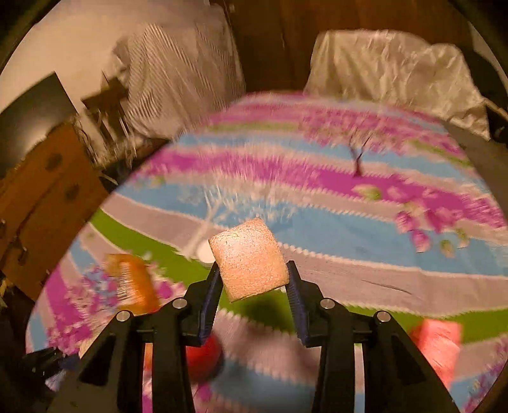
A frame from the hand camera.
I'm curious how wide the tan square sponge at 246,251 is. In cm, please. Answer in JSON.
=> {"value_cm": 4}
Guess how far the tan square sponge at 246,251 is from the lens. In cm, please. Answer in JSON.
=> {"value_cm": 12}
